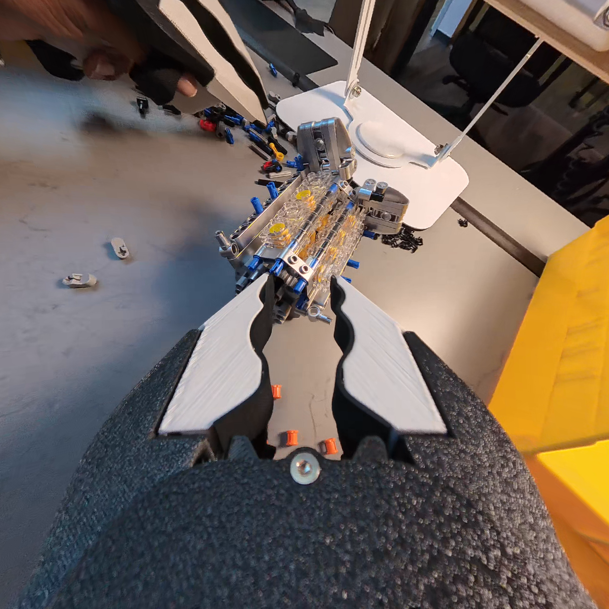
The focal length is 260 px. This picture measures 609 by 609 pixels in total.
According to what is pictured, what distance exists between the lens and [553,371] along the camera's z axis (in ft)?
0.558

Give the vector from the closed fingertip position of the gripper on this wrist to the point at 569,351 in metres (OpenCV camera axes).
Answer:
(0.178, 0.046, 0.019)

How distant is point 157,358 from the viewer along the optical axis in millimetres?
161

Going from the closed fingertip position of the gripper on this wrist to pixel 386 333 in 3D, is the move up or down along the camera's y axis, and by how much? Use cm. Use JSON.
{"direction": "down", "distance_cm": 2.5}

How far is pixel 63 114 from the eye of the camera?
21.8cm

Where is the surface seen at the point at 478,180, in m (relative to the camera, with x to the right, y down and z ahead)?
(0.235, -0.168, 0.346)

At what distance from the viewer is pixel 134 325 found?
0.542 feet

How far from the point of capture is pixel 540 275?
0.296 metres

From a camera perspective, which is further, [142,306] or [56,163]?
[56,163]

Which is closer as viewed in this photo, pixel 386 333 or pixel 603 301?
pixel 386 333

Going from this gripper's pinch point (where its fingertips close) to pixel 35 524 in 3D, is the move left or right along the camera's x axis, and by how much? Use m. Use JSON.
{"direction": "left", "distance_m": 0.126}

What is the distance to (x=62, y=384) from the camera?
143 mm

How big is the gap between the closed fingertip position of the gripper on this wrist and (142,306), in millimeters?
112

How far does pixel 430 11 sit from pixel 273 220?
6.759ft

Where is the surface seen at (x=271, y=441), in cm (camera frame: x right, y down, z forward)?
(-2.0, 8.4, 15.8)

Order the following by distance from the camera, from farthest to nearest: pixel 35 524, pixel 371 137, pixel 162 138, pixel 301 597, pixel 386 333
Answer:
pixel 371 137, pixel 162 138, pixel 35 524, pixel 386 333, pixel 301 597

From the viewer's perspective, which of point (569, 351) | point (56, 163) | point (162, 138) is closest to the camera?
point (569, 351)

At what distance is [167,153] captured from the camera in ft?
0.756

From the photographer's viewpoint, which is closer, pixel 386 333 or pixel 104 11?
pixel 386 333

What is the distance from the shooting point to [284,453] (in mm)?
157

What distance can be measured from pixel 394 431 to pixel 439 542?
2.2 centimetres

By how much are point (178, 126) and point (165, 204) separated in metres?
0.100

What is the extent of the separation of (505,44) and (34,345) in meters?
2.398

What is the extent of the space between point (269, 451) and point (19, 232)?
0.715 feet

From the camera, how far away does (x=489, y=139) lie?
2.052m

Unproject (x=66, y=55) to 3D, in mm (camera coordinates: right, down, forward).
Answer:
(-180, -188, 193)

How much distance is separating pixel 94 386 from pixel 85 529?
0.422 ft
